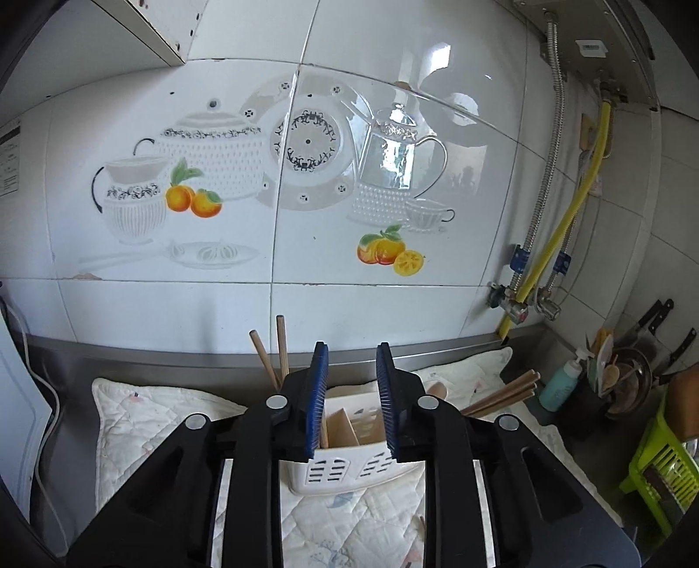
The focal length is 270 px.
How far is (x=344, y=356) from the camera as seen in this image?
0.38 metres

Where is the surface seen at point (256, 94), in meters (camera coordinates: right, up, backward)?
(-0.095, 0.187, -0.207)

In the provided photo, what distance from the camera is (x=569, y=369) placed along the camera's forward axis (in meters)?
0.42

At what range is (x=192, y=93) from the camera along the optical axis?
18.3 centimetres

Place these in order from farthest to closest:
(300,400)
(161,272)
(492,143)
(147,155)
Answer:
(492,143) > (161,272) > (147,155) > (300,400)

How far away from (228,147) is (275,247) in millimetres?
122

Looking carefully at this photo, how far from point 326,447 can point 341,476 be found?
0.08 m

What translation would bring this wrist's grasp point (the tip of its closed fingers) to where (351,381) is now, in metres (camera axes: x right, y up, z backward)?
(0.000, -0.114, -0.257)

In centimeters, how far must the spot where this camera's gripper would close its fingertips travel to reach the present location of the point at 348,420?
17.3

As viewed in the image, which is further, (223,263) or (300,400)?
(223,263)

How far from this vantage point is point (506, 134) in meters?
0.31

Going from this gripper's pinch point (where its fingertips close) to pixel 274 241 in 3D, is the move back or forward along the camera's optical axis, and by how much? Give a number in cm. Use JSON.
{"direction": "forward", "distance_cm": 15.5}

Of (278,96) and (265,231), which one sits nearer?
(278,96)

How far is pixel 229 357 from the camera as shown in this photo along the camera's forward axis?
0.33m

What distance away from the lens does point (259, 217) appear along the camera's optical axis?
0.27 metres

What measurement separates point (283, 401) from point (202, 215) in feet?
0.79

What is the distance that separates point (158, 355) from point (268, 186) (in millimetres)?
268

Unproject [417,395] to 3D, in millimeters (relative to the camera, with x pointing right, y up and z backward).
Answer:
(22, -39, -85)

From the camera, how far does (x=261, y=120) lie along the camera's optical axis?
0.731 ft

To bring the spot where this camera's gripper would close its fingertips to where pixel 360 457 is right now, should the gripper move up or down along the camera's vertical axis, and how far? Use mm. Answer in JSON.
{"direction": "down", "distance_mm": 141}

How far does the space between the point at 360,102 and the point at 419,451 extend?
0.983 feet

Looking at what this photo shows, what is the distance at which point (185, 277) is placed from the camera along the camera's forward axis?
0.27 meters

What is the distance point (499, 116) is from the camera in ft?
0.95

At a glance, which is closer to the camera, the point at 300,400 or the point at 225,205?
the point at 300,400

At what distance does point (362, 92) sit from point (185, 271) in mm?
280

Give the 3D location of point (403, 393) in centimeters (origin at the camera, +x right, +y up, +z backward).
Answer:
(1.7, -3.8, -8.6)

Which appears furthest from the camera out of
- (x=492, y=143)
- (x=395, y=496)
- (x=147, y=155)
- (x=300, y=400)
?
(x=492, y=143)
